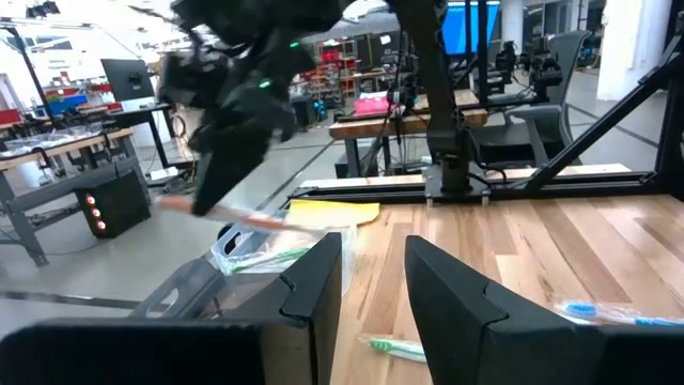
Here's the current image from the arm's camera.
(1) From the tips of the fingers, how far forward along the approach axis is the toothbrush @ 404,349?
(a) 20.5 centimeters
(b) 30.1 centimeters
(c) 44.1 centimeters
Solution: (a) 20.5 centimeters
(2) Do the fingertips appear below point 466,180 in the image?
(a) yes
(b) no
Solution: (a) yes
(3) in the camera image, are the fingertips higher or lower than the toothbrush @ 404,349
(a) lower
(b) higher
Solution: (b) higher
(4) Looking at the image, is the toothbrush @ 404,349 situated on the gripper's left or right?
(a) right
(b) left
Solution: (a) right
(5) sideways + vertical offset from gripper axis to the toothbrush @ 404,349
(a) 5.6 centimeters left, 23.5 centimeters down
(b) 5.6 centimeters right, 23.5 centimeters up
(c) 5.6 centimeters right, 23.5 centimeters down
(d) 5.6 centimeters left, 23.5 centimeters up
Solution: (c) 5.6 centimeters right, 23.5 centimeters down
